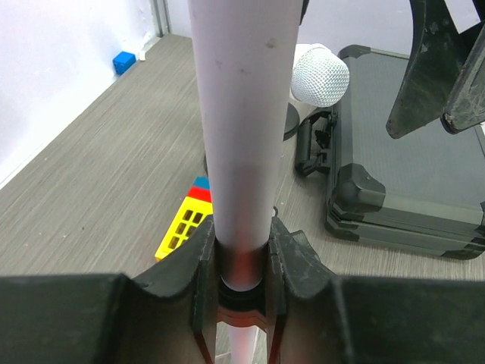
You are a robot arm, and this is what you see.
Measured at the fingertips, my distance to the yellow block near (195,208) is 0.304 meters.
